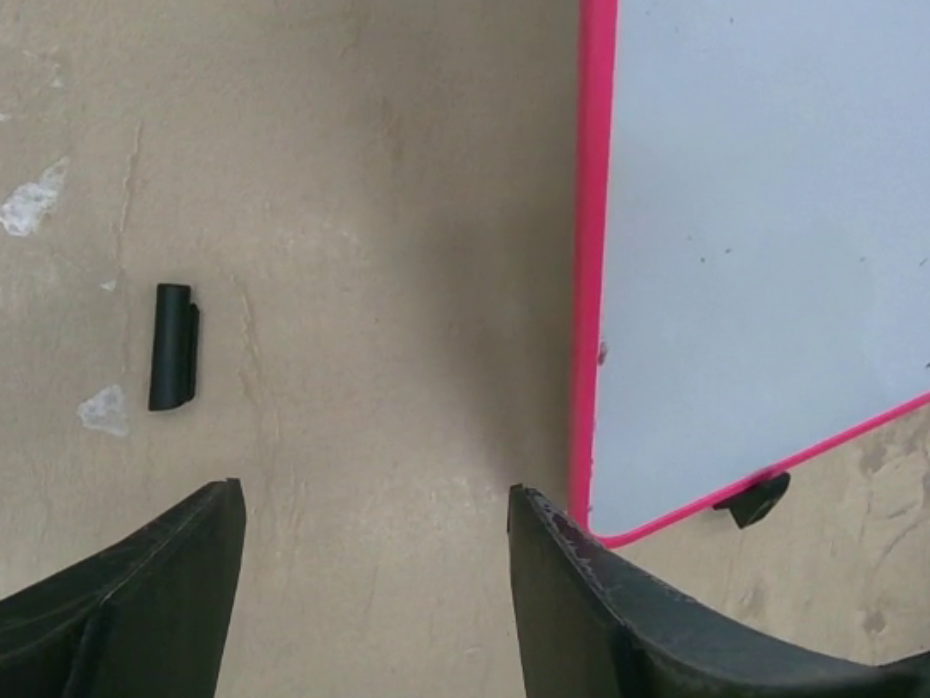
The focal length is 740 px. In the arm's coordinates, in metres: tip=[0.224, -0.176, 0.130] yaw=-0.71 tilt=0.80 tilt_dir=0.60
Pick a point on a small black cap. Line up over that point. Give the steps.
Small black cap: pixel (172, 346)
Spot straight below the gripper: (300, 423)
Error right in the picture ≈ -0.043 m
Error up in the picture ≈ 0.027 m
Picture right, in the arm's axes = (cos(yaw), sin(yaw)) = (cos(-0.71), sin(-0.71)) = (0.758, -0.652)
Picture up, in the arm's axes = (-sin(yaw), cos(yaw)) = (0.652, 0.758)
Move = error right × picture right + error up × picture up = -0.043 × (0.758, -0.652) + 0.027 × (0.652, 0.758) = (-0.015, 0.049) m
New position = tip + move = (0.224, -0.176) + (-0.015, 0.049) = (0.209, -0.127) m
Length of the move = √((-0.015)² + 0.049²) = 0.051 m
Lined up before moving (within 0.02 m)? 0.051 ≥ 0.02, so no
